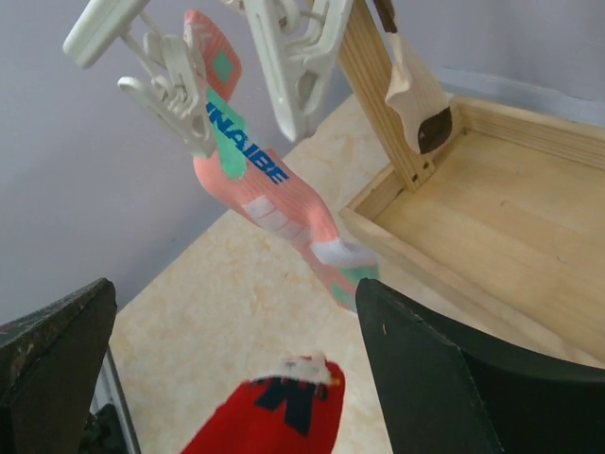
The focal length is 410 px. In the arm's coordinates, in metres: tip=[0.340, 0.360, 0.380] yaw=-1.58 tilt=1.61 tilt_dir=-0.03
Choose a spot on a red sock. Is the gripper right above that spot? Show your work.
Red sock: pixel (277, 418)
Going straight down, the gripper lands: below the image
Error right in the image ≈ -0.039 m
Error up in the image ≈ -0.007 m, ignoring height (the point only appears above the landing spot because of the viewpoint)
Image right, in the arm's axes = (cos(yaw), sin(yaw)) = (cos(-1.58), sin(-1.58)) = (-0.009, -1.000)
Image up, in the arm's axes = (-sin(yaw), cos(yaw)) = (1.000, -0.009)
Move = error right × image right + error up × image up = -0.039 × (-0.009, -1.000) + (-0.007) × (1.000, -0.009) = (-0.007, 0.039) m
Goal = tip + move = (0.340, 0.360) + (-0.007, 0.039) = (0.333, 0.399) m
Length of the move = √((-0.007)² + 0.039²) = 0.040 m
Lined up (within 0.02 m)? 0.040 ≥ 0.02, so no
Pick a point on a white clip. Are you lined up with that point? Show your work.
White clip: pixel (297, 61)
Going straight down, the gripper lands: below the image
Error right in the image ≈ 0.039 m
Error up in the image ≈ 0.119 m
Image right, in the arm's axes = (cos(yaw), sin(yaw)) = (cos(-1.58), sin(-1.58)) = (-0.009, -1.000)
Image up, in the arm's axes = (-sin(yaw), cos(yaw)) = (1.000, -0.009)
Move = error right × image right + error up × image up = 0.039 × (-0.009, -1.000) + 0.119 × (1.000, -0.009) = (0.119, -0.040) m
Goal = tip + move = (0.340, 0.360) + (0.119, -0.040) = (0.459, 0.320) m
Length of the move = √(0.119² + (-0.040)²) = 0.126 m
Lined up (within 0.02 m)? 0.126 ≥ 0.02, so no
